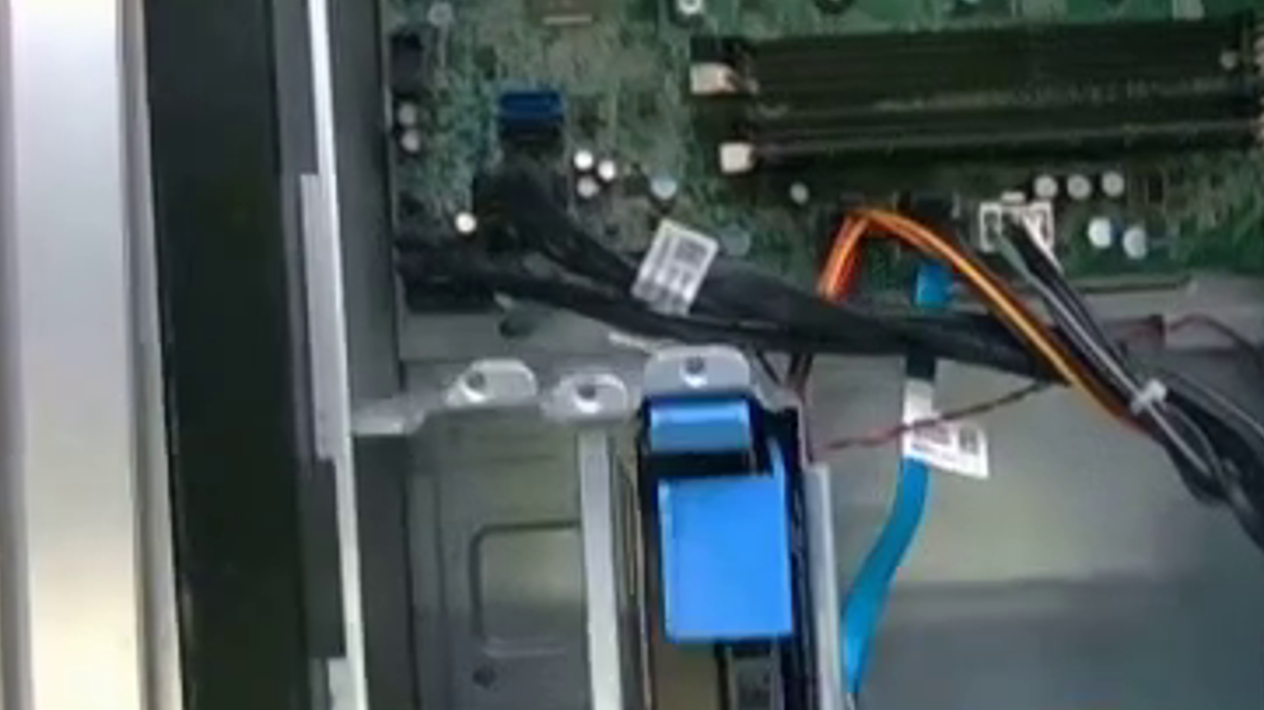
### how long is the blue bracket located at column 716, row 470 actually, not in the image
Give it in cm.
4.1

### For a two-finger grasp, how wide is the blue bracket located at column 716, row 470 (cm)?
2.2

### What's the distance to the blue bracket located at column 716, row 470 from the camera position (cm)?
23.8

